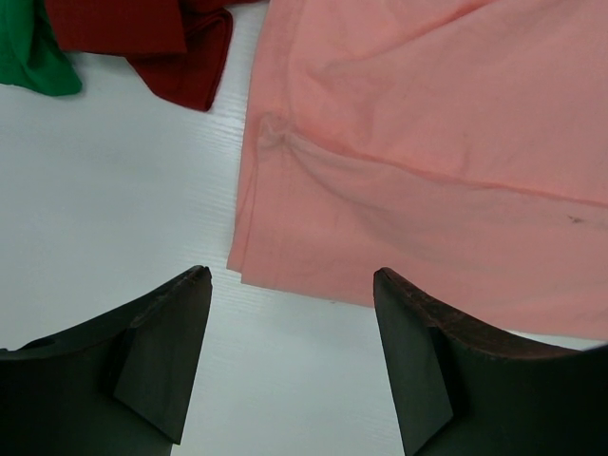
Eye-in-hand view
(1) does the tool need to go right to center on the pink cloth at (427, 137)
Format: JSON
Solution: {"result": true}
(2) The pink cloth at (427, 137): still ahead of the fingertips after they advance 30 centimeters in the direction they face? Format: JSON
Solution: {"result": false}
